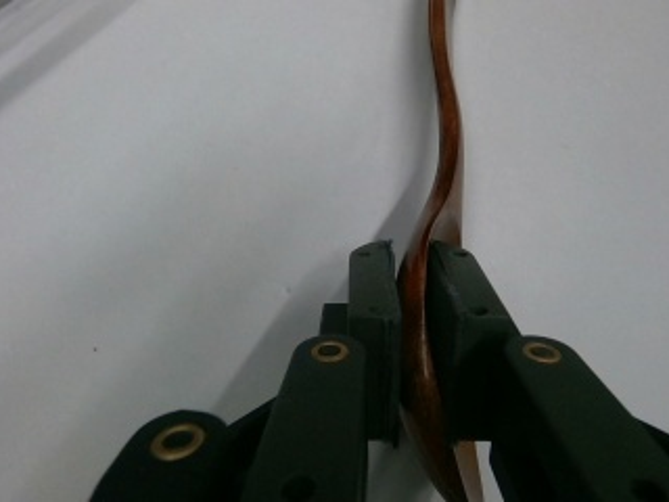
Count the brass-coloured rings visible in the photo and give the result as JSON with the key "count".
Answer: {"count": 3}
Please give distance of the spoon at pixel 448,134 from the spot at pixel 358,289. [centimeters]
Answer: 6.9 cm
Is the spot at pixel 343,258 nearer the camera than the spot at pixel 477,475, or is it the reverse?
Answer: the spot at pixel 477,475
What distance is the spot at pixel 534,178 from the camera at in centimeters?
Answer: 14.3 cm
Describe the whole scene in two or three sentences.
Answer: A dark gripper with brass-coloured rings at its joints holds a glossy, curved brown item that looks like a wooden utensil seen edge-on. The item runs from the top of the picture down between the two jaws. Behind it is a plain, pale surface with soft shadows.
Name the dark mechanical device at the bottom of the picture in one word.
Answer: Gripper
Less than 28 cm between the lens and the spoon at pixel 448,134? (yes/no)
Answer: yes
